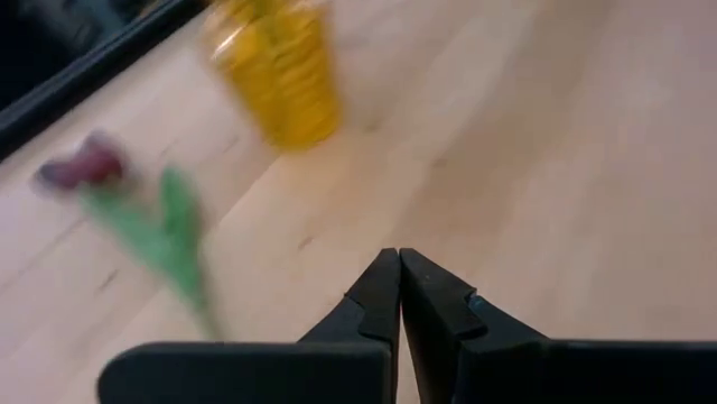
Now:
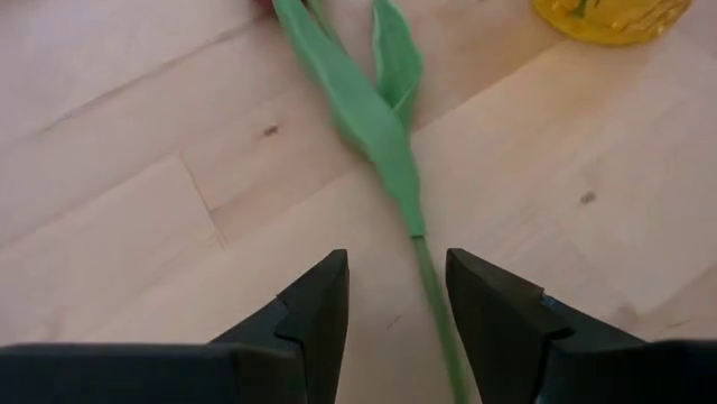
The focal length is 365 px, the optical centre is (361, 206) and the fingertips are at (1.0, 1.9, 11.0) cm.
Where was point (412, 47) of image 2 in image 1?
[187, 189]
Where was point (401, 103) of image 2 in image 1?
[183, 227]
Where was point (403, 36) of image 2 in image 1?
[180, 184]
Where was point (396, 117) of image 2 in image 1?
[175, 241]
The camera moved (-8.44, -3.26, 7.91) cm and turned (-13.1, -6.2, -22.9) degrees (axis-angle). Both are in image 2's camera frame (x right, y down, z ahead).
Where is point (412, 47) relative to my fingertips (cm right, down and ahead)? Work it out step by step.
Match in image 1: (187, 189)
Lens distortion: small
Without the rotation = (187, 189) rotated by (13.1, 6.2, 22.9) degrees = (261, 47)
Parallax in x = 261 - 412 = -151 px
Pixels from centre = 261 - 361 = -100 px
Depth = (focal length * move right - pixels from centre * move ahead) / parallax = (365 * (-8.44) - (-100) * 7.91) / (-151) = (-3080.6 - (-791)) / (-151) = -2289.6 / (-151) = 15.2 cm
Right of the camera = (x - centre x) * depth / focal length = (412 - 361) * 15.2 / 365 = 2.1 cm
Down from the camera = (y - centre y) * depth / focal length = (47 - 206) * 15.2 / 365 = -6.6 cm
Offset = (right, down, depth) - fingertips = (2.1, -6.6, 15.2) - (1.0, 1.9, 11.0) = (1.1, -8.5, 4.2) cm
Would the fingertips close on that exact spot? no
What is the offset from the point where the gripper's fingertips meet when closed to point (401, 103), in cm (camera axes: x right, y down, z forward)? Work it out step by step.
Match in image 1: (183, 227)
Lens distortion: small
Without the rotation = (183, 227) rotated by (13.1, 6.2, 22.9) degrees = (246, 83)
Parallax in x = 246 - 401 = -155 px
Pixels from centre = 246 - 361 = -115 px
Depth = (focal length * move right - pixels from centre * move ahead) / parallax = (365 * (-8.44) - (-115) * 7.91) / (-155) = (-3080.6 - (-909.65)) / (-155) = -2170.95 / (-155) = 14.0 cm
Right of the camera = (x - centre x) * depth / focal length = (401 - 361) * 14.0 / 365 = 1.5 cm
Down from the camera = (y - centre y) * depth / focal length = (103 - 206) * 14.0 / 365 = -4.0 cm
Offset = (right, down, depth) - fingertips = (1.5, -4.0, 14.0) - (1.0, 1.9, 11.0) = (0.5, -5.9, 3.0) cm
Would the fingertips close on that exact spot? no
